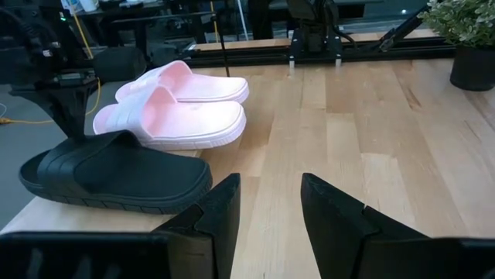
Aligning the TCP with the pink slide at [193, 87] requires a shift to the left.
The lateral move that lines the hand up with the black slide at [104, 173] is 196 millimeters left.
Along the tool axis, the pink slide at [193, 87] sits beyond the tool tip by 369 millimeters.
